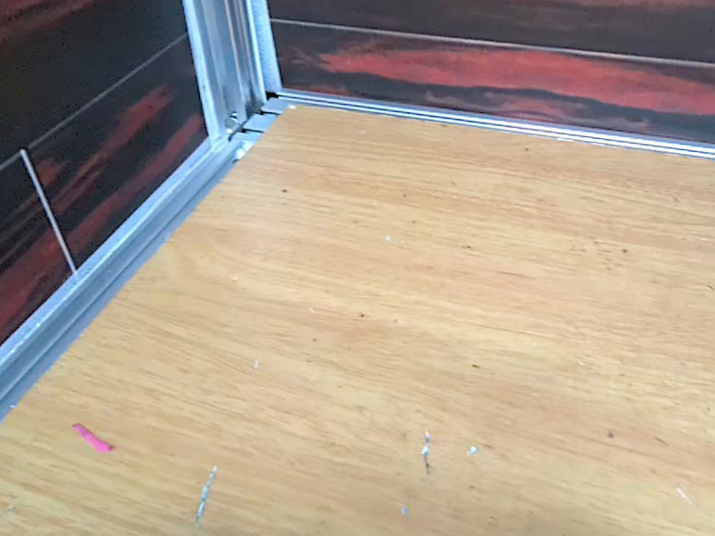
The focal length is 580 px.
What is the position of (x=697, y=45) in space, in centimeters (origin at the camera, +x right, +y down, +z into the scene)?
(21.8, -13.2, 37.6)

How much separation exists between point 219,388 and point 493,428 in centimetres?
11.9

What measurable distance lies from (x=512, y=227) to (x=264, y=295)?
5.70 inches

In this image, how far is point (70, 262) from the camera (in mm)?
367

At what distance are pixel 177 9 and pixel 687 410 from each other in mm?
394

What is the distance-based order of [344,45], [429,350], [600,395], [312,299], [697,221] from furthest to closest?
1. [344,45]
2. [697,221]
3. [312,299]
4. [429,350]
5. [600,395]

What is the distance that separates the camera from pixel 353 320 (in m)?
0.281

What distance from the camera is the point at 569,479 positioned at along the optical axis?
0.210 meters

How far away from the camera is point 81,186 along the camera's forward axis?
0.366 m

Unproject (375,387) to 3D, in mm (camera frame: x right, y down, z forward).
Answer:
(8, 50, 248)

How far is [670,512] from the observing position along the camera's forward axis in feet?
0.653

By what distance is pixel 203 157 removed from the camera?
43.5cm

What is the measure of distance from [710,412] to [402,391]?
4.98 inches

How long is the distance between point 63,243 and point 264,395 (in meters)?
0.190

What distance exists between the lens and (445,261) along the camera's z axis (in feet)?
1.022

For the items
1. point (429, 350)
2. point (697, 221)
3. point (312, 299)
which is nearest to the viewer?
point (429, 350)

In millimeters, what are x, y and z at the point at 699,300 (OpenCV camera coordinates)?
(169, 16, 281)

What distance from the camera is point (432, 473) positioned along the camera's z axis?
0.708 ft

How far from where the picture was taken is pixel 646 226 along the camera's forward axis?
32.9 centimetres

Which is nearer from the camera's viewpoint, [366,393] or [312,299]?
[366,393]

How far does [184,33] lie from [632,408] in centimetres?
37.6

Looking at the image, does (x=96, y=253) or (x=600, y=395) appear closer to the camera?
(x=600, y=395)
